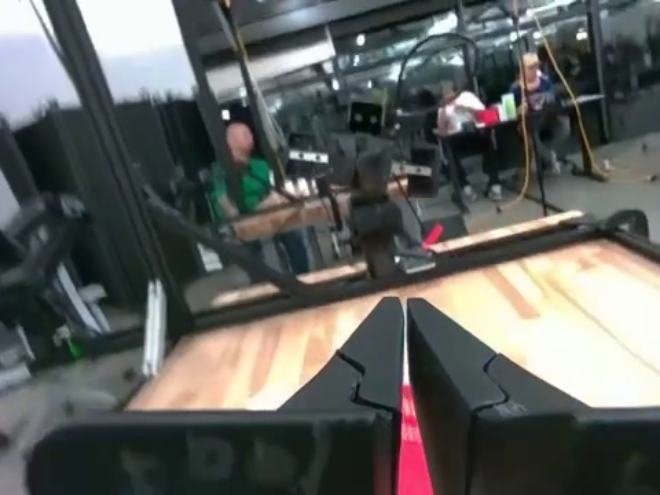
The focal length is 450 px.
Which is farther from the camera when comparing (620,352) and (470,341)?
(620,352)

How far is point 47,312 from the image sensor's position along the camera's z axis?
805mm

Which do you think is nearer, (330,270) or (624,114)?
(330,270)

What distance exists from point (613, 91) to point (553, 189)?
1300 mm

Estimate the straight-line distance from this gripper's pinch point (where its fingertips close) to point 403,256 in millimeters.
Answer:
659

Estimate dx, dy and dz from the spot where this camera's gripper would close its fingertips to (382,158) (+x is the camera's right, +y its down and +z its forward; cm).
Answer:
(4.0, -11.8, 39.6)

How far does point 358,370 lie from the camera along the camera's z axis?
0.069 m

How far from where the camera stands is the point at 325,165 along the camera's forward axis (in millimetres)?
533

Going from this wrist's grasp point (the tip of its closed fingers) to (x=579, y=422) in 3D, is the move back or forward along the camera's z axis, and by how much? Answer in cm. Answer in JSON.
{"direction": "back", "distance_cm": 7.2}

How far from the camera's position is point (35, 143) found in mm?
3448

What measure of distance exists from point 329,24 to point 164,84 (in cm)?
199.0

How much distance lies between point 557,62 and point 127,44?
4025mm

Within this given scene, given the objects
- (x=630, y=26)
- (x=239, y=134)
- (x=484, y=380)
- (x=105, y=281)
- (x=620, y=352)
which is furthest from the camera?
(x=630, y=26)

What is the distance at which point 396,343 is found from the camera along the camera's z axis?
3.08 inches

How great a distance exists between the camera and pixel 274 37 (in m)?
4.705

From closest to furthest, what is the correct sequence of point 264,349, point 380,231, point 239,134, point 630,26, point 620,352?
point 620,352, point 264,349, point 380,231, point 239,134, point 630,26

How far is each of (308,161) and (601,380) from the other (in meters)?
0.385

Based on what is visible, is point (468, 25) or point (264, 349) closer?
point (264, 349)

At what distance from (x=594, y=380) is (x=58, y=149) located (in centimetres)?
373.2

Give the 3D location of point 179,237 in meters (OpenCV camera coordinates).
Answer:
(-0.245, -0.017, 0.757)

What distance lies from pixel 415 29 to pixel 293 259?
372.3cm

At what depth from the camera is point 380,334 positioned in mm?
82

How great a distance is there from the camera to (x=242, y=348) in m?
0.685

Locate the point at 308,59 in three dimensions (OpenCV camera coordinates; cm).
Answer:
(-21.6, -197.5, 471.4)

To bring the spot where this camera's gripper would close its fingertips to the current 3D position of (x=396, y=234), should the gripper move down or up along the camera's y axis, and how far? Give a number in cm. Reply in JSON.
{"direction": "up", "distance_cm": 4.0}

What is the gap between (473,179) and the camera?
458.3cm

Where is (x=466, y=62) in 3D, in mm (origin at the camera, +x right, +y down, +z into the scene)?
(1417, -1916, 4489)
